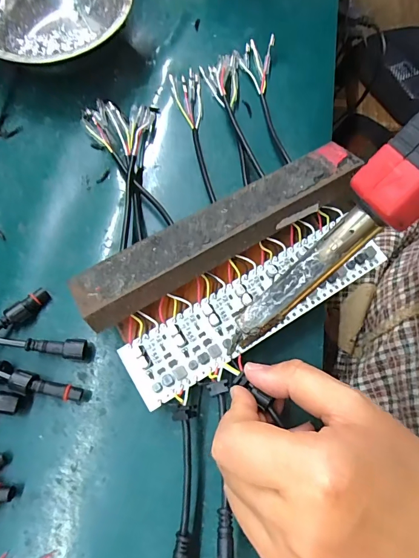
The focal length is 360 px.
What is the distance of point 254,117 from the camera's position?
0.986ft

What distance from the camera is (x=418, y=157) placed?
0.137 m

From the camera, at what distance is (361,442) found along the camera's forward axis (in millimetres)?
145

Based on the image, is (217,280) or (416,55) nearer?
(217,280)

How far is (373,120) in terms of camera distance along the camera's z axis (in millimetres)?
570

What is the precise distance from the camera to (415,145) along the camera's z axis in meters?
0.138

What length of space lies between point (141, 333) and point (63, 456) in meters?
0.084

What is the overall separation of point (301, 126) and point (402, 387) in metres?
0.215

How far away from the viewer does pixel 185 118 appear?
0.299 m

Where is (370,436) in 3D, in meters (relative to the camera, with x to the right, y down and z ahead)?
(0.070, 0.068, 0.150)

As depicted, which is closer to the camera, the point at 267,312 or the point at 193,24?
the point at 267,312

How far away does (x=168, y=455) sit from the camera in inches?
8.50

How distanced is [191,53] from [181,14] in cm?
5.2

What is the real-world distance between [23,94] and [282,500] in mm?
345

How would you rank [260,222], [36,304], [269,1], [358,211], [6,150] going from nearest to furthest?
[358,211] < [260,222] < [36,304] < [6,150] < [269,1]

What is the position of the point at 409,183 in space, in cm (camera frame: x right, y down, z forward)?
(7.9, -3.7, 13.9)

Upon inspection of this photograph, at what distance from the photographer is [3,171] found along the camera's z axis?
28.6cm

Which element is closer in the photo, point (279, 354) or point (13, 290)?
point (279, 354)

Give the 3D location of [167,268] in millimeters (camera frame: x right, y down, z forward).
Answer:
(-23, -5, 203)

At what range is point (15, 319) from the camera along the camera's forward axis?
0.236 m

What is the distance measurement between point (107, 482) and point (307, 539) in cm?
12.5

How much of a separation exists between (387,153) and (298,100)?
0.189m

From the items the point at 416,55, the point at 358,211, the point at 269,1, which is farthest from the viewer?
the point at 416,55
